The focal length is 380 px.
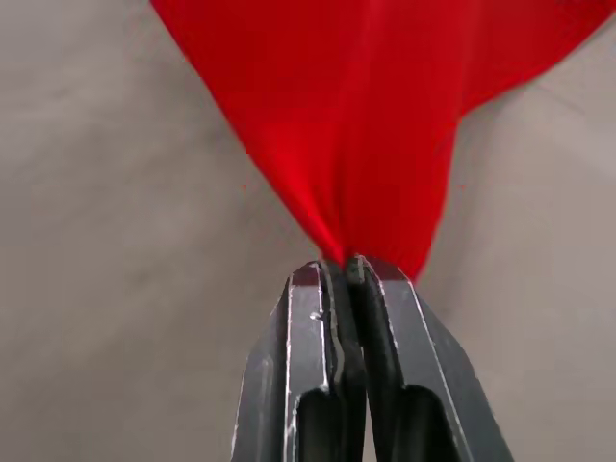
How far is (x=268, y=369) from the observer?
60 millimetres

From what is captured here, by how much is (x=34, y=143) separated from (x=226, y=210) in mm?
98

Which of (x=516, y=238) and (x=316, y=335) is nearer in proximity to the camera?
(x=316, y=335)

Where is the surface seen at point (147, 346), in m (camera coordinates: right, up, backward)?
(-0.053, -0.039, -0.125)

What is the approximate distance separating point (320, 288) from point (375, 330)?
0.013 m

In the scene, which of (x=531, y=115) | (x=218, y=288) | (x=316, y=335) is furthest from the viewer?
(x=531, y=115)

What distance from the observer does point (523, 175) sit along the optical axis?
15.9cm

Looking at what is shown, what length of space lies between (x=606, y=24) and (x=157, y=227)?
26.0 centimetres

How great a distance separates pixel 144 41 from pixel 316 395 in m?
0.207

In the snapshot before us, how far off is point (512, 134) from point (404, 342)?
146 mm

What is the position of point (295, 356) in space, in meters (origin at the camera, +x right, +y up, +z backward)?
(-0.002, -0.021, -0.061)

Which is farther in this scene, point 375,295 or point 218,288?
point 218,288

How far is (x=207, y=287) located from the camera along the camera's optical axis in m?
0.135

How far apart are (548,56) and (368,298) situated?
0.193 m

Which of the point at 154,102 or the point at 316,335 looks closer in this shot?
the point at 316,335

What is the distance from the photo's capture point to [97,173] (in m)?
0.159

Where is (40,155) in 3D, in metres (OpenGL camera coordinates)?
(-0.117, 0.032, -0.164)

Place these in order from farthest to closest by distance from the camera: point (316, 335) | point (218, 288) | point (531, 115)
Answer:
point (531, 115) → point (218, 288) → point (316, 335)

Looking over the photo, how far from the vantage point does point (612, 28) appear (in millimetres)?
207

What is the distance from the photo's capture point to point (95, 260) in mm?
141

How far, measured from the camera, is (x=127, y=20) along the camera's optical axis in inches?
8.09

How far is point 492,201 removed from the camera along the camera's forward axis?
0.494ft

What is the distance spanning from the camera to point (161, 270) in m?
0.139
